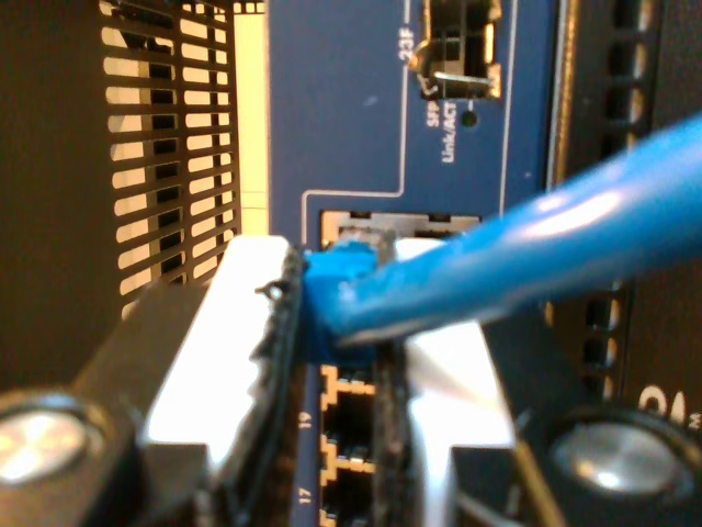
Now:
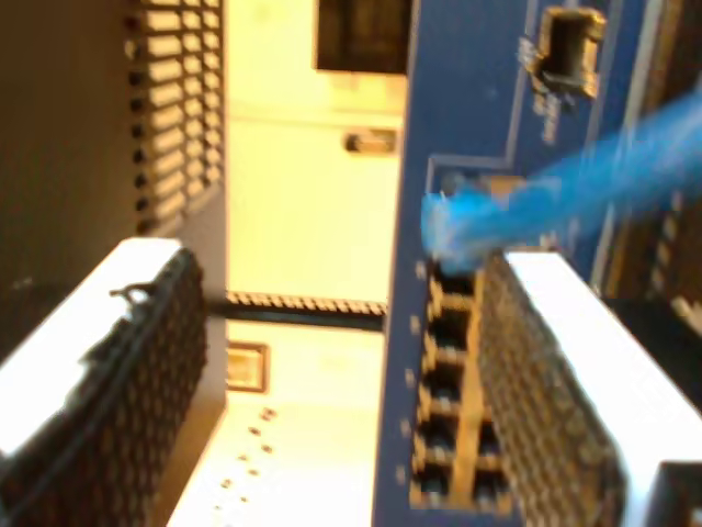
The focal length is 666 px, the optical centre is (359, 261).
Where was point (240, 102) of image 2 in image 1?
hidden
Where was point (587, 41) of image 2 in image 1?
[484, 25]
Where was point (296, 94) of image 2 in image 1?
hidden
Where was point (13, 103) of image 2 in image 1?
out of view
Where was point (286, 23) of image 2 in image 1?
hidden
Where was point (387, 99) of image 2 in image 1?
hidden
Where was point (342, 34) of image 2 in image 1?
hidden
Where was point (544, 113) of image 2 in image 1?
[441, 126]
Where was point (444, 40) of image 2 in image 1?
[303, 39]
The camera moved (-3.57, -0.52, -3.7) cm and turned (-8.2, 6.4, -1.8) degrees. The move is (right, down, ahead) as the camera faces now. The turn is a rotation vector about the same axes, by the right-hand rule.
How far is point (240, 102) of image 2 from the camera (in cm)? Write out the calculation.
In image 1: hidden, so can't triangulate
Depth by eye ≈ 243.4 cm
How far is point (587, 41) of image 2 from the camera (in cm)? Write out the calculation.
In image 1: (484, 25)
Lens distortion: small
Without the rotation = (484, 25) rotated by (8.2, -6.4, 1.8) degrees = (423, -81)
Shift in x = 423 − 587 = -164 px
Pixels from centre = 423 − 359 = 64 px
Depth = (focal length × move right − pixels from centre × move ahead) / shift = (666 × (-3.57) − 64 × (-3.7)) / (-164) = (-2377.62 − (-236.8)) / (-164) = -2140.82 / (-164) = 13.1 cm
